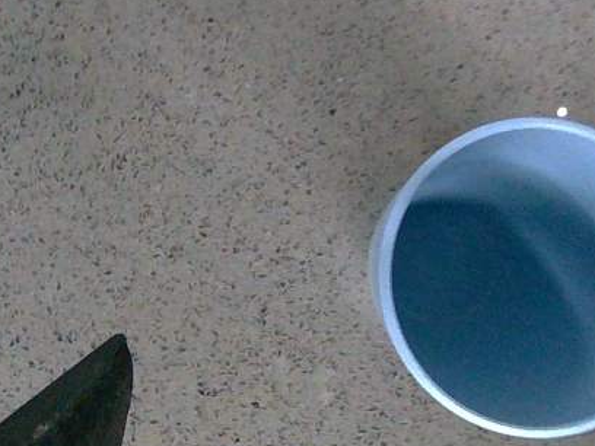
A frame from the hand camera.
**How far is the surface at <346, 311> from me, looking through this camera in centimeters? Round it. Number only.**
24

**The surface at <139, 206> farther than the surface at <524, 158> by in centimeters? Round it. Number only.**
7

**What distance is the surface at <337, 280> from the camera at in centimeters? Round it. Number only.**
24

